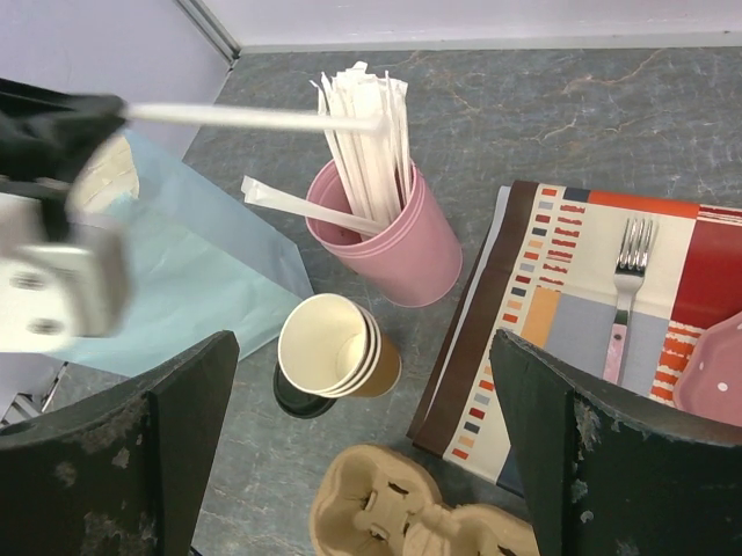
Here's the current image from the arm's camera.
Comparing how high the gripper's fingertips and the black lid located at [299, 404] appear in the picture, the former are higher.
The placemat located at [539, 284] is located 0.346 metres from the end effector's fingertips.
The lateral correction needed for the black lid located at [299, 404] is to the left.
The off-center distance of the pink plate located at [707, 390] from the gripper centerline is 0.270 metres right.
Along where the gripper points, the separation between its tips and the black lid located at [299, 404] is 0.139 metres.
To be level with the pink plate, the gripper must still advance 0.080 metres.
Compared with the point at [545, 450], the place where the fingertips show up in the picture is higher.
